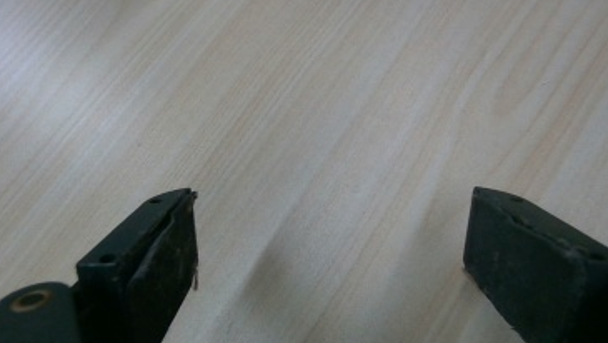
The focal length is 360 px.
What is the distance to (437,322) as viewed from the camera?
0.335ft

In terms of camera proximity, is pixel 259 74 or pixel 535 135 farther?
pixel 259 74

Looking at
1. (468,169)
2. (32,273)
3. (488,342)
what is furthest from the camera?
(32,273)

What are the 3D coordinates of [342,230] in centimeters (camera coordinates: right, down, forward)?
(1.3, 2.0, 11.9)

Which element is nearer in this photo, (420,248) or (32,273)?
(420,248)

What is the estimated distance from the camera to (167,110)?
15.7 centimetres

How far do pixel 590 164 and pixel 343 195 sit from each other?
0.076 metres

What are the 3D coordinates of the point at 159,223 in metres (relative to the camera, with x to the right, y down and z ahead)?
(-0.031, 0.011, 0.078)

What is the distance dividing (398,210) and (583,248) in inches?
2.32

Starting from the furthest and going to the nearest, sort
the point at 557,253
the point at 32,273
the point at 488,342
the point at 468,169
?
the point at 32,273, the point at 468,169, the point at 488,342, the point at 557,253

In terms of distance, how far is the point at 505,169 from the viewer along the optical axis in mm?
115

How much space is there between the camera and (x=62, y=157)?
16.1 cm

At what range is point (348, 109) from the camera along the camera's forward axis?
0.450 feet

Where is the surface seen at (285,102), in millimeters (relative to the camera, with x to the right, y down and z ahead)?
(-7, -27, 145)

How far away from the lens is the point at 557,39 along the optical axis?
0.129 meters

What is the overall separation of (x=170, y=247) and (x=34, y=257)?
0.332ft

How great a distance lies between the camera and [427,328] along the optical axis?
102mm

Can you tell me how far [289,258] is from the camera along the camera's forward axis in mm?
119

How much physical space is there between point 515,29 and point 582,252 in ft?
0.343

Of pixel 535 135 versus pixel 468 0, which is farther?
pixel 468 0

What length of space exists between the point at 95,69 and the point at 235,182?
0.104 m

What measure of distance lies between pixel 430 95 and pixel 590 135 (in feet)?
0.166

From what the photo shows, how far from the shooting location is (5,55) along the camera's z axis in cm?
20.1
